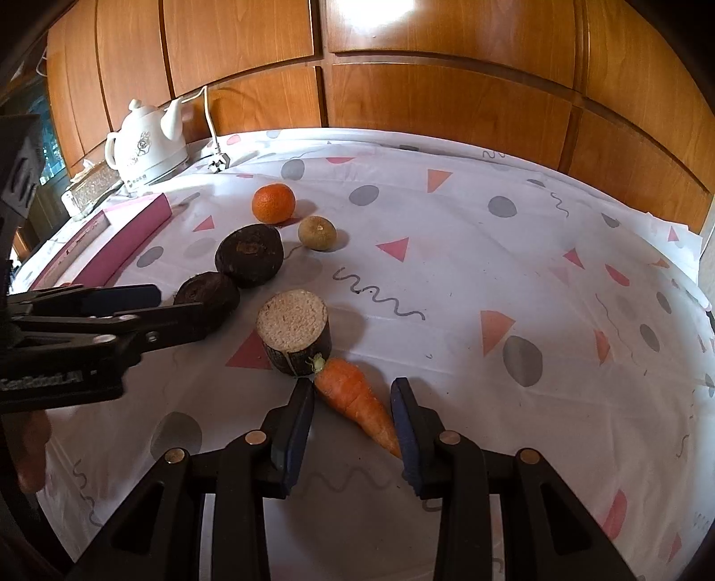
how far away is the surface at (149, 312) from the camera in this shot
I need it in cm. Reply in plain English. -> Roughly 9.6 centimeters.
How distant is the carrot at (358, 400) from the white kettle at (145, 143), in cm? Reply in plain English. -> 53.9 centimeters
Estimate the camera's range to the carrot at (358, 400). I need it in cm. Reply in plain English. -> About 11.2 centimeters.
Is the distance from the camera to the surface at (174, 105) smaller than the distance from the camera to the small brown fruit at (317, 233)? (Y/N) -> N
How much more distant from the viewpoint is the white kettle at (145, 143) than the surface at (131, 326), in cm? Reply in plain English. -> By about 23.6 centimeters.
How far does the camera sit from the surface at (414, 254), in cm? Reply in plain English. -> Close to 19.5 centimeters.
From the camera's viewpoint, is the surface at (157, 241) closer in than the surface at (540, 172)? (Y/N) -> Y
